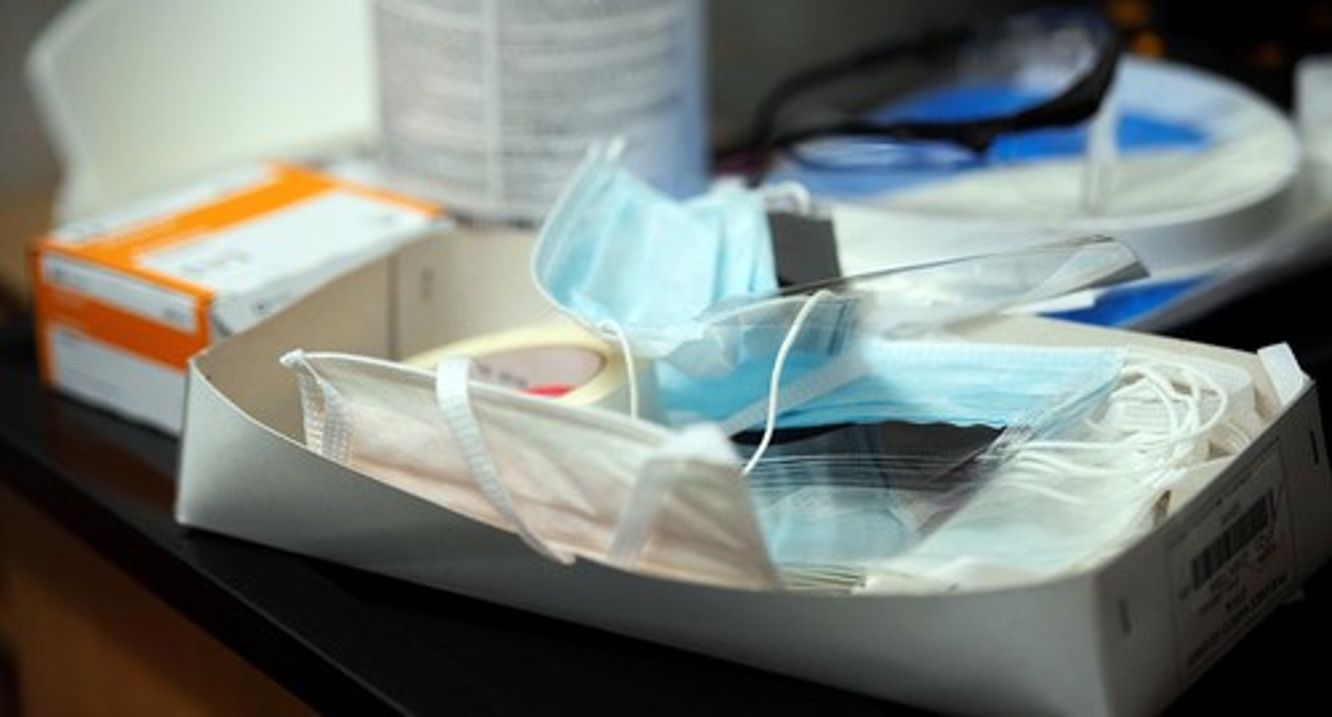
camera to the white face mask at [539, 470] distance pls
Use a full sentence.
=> The white face mask at [539, 470] lies at roughly 87.3 cm from the camera.
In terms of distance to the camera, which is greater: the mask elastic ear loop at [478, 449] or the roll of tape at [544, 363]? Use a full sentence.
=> Of the mask elastic ear loop at [478, 449] and the roll of tape at [544, 363], the one sitting further away is the roll of tape.
